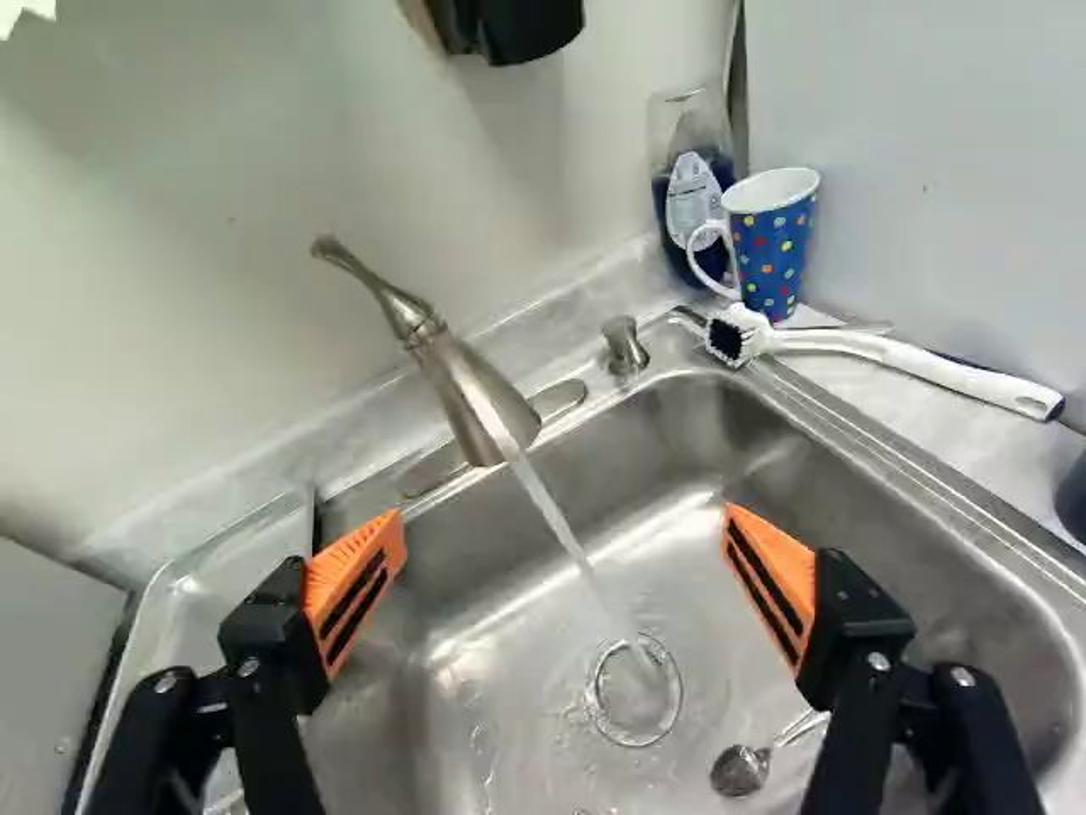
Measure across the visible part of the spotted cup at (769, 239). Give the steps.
Physical size ~ 10.6 cm
Edges: (702, 225), (807, 248)
Size in pixels = sqrt((807 - 702)**2 + (248 - 225)**2) = 107 px
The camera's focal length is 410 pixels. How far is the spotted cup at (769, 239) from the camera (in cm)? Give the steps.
Depth = focal length * physical size / size in pixels = 410 * 10.6 / 107 = 40.6 cm
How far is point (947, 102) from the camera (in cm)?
27.3
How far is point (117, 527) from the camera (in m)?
0.473
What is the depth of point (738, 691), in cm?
43.4
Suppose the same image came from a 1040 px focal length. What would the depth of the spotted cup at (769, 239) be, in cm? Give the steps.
Depth = focal length * physical size / size in pixels = 1040 * 10.6 / 107 = 103.0 cm
